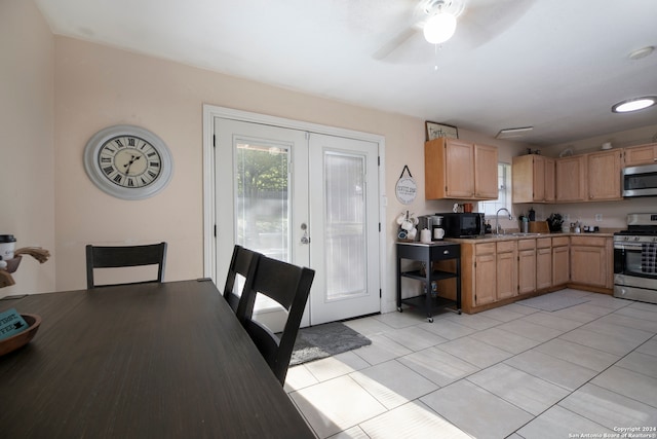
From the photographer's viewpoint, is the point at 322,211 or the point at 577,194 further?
the point at 577,194

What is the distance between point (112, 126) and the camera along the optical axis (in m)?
2.14

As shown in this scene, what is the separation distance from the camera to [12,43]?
58.6 inches

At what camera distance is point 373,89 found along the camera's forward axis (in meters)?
2.93

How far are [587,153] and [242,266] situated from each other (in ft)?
19.2

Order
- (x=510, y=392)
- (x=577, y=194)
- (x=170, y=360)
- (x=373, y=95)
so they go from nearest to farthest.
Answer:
(x=170, y=360)
(x=510, y=392)
(x=373, y=95)
(x=577, y=194)

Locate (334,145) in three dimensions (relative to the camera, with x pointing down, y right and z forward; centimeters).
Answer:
(-82, 6, 316)

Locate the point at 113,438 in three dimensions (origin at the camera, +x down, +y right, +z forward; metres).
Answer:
(0.34, -0.33, 0.44)

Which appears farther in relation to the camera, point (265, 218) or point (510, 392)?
point (265, 218)

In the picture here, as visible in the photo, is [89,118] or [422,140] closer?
[89,118]

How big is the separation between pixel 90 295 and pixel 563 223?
6520 mm

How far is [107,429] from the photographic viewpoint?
18.1 inches

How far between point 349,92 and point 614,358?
3.31 metres

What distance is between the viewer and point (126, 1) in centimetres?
174

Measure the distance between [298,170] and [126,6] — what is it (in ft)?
5.60

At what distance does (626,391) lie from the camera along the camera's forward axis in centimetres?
188

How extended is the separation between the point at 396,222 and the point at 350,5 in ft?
7.88

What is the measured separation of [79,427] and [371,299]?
3.14 m

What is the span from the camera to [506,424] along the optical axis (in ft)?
5.24

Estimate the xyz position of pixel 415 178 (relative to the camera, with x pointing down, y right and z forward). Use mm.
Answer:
(-546, 1153, 3770)

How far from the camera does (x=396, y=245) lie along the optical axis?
11.8ft

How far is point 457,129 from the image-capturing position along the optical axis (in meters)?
4.17

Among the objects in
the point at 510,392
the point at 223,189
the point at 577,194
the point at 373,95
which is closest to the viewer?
the point at 510,392
